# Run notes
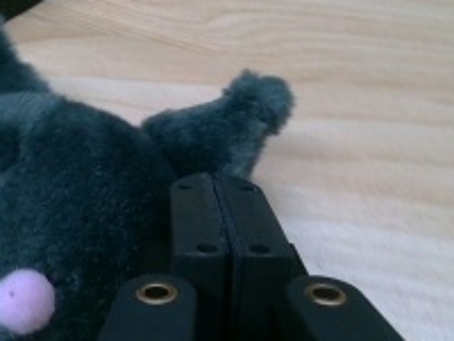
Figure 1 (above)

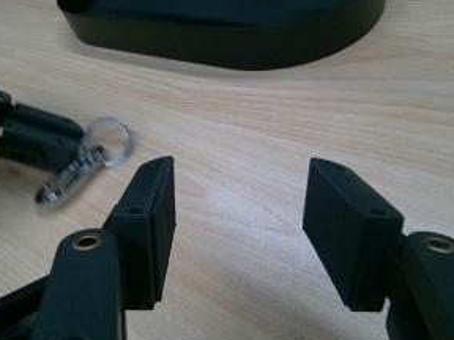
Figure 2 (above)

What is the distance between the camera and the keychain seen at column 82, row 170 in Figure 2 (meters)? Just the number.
0.190
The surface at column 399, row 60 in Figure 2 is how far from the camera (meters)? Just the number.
0.203
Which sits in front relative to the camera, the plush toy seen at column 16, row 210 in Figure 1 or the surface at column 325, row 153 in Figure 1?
plush toy seen at column 16, row 210 in Figure 1
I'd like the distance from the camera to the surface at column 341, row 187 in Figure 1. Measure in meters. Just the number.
0.146
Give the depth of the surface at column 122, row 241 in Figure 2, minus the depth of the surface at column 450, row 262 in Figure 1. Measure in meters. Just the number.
-0.061
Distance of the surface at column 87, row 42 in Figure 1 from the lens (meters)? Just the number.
0.180
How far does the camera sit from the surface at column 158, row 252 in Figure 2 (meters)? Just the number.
0.077
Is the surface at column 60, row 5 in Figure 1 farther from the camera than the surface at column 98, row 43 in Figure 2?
no
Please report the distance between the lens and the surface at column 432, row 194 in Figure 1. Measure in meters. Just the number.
0.146
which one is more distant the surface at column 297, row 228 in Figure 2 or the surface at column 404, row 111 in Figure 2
surface at column 404, row 111 in Figure 2
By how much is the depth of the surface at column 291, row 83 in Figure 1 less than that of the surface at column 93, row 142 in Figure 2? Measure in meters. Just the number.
0.044
